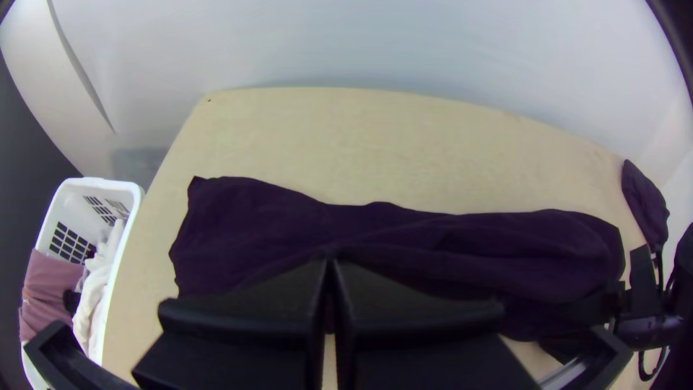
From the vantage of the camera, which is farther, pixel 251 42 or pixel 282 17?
pixel 251 42

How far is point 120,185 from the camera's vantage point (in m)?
0.318

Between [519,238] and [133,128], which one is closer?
[519,238]

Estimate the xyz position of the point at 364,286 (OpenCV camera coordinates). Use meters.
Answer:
(0.010, 0.024, 0.065)

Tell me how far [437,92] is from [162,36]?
52.2cm

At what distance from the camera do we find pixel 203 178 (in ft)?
1.004

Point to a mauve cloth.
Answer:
(51, 289)

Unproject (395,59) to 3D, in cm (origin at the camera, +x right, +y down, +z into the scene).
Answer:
(11.0, -23.2, 35.6)

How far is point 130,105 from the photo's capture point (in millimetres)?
432

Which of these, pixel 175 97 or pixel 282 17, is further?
pixel 175 97

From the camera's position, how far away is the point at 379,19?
30.0cm

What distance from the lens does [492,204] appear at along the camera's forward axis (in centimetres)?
26.7

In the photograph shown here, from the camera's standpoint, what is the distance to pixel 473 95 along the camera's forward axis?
38.6cm

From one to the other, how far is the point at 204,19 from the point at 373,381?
18.38 inches

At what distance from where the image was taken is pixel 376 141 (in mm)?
325

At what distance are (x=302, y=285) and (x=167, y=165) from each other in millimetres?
363

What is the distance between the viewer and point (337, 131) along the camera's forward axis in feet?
1.111

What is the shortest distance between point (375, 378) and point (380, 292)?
0.092ft
